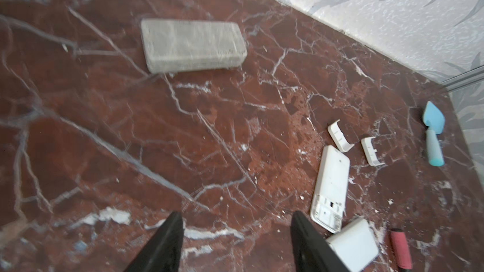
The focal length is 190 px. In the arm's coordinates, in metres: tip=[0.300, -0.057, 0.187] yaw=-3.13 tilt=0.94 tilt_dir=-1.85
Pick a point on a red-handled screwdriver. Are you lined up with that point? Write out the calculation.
Red-handled screwdriver: at (401, 247)
Where the gripper would land if it went straight down: (182, 213)
Gap right in the image ≈ 0.382 m
Gap up in the image ≈ -0.057 m
Image right, in the arm's axes = (cos(yaw), sin(yaw)) = (cos(-3.13), sin(-3.13)) = (-1.000, -0.012)
Image up, in the arm's axes = (-sin(yaw), cos(yaw)) = (0.012, -1.000)
Move = gap right · image right + gap up · image up = 0.382 · (-1.000, -0.012) + (-0.057) · (0.012, -1.000) = (-0.383, 0.052) m
Target = tip + move = (0.300, -0.057) + (-0.383, 0.052) = (-0.083, -0.005) m
Distance to move = √((-0.383)² + 0.052²) = 0.387 m
Lined up (within 0.02 m)? 0.387 ≥ 0.02, so no
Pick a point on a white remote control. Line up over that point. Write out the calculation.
White remote control: at (331, 184)
Where the gripper would land if it went straight down: (182, 213)
Gap right in the image ≈ 0.241 m
Gap up in the image ≈ 0.037 m
Image right, in the arm's axes = (cos(yaw), sin(yaw)) = (cos(-3.13), sin(-3.13)) = (-1.000, -0.012)
Image up, in the arm's axes = (-sin(yaw), cos(yaw)) = (0.012, -1.000)
Move = gap right · image right + gap up · image up = 0.241 · (-1.000, -0.012) + 0.037 · (0.012, -1.000) = (-0.241, -0.040) m
Target = tip + move = (0.300, -0.057) + (-0.241, -0.040) = (0.059, -0.097) m
Distance to move = √((-0.241)² + (-0.040)²) = 0.244 m
Lined up to begin with (within 0.02 m)? 0.244 ≥ 0.02, so no
